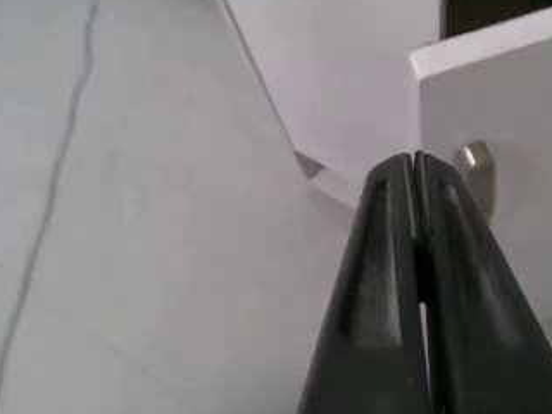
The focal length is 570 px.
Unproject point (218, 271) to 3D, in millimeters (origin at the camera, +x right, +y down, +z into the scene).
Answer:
(-106, 123, 1115)

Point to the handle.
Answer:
(478, 168)

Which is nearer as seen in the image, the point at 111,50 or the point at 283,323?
the point at 283,323

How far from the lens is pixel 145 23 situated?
55.34 inches

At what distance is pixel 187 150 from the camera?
4.115 feet

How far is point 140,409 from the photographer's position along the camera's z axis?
1.078 meters

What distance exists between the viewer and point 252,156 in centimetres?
120.6

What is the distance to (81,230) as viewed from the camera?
1.243 metres

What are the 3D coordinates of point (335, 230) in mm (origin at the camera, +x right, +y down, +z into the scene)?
(115, 44, 1073)

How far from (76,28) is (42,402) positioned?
2.907ft

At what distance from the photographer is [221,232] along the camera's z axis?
114.8 cm

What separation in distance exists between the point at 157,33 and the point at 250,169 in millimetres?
442

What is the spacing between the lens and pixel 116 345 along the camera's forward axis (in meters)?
1.138

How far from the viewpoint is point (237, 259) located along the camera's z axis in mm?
1114

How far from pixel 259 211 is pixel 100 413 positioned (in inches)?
18.48

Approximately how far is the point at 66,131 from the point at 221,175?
405mm
